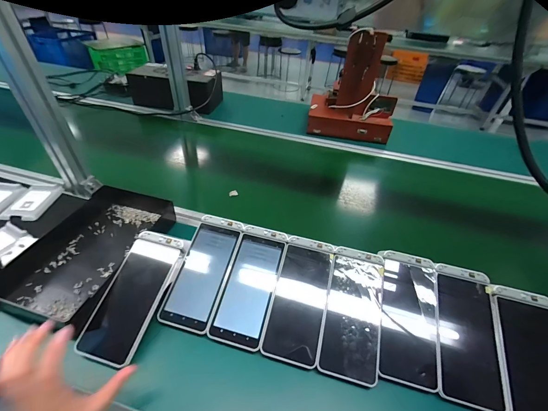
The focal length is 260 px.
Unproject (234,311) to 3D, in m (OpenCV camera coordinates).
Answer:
(-0.061, 0.162, 0.401)

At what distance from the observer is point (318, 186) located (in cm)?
102.0

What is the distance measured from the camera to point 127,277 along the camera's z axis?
41.9cm

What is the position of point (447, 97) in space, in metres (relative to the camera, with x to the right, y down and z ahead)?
(1.526, -0.948, 2.306)

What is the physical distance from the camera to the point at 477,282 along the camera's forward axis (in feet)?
1.366

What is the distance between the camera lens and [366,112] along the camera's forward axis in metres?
0.806

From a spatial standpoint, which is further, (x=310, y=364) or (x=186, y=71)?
(x=186, y=71)

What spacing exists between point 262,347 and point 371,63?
759 millimetres

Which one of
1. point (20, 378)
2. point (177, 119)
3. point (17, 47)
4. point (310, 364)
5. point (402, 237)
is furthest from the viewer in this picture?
point (177, 119)

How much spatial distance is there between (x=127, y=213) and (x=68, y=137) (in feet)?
0.618

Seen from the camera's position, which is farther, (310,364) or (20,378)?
(310,364)

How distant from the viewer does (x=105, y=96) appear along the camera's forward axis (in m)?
0.996

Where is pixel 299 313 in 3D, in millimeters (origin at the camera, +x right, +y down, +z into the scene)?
(38, 163, 395)

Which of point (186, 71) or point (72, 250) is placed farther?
point (186, 71)

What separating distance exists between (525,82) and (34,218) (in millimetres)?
2551

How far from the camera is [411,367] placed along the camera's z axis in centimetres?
57.1

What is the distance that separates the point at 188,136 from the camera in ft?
3.181

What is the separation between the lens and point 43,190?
0.584m

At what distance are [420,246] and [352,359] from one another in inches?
20.12

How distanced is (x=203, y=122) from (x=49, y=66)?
84.1 cm

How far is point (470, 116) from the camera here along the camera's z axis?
84.52 inches

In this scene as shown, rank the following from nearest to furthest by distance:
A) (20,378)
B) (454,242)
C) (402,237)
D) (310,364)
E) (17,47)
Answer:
(20,378) < (310,364) < (17,47) < (454,242) < (402,237)

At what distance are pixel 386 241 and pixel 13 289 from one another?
0.927 metres
